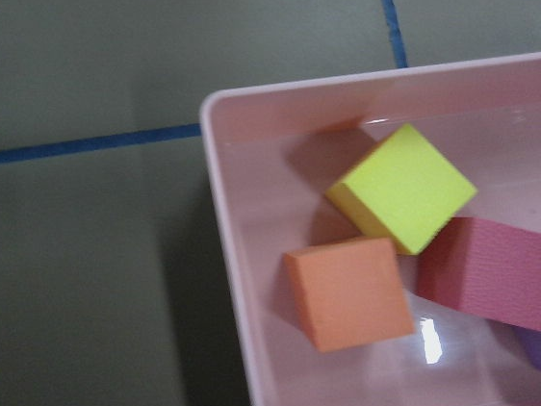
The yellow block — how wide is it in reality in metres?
0.076 m

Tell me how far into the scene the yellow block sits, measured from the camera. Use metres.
0.291 m

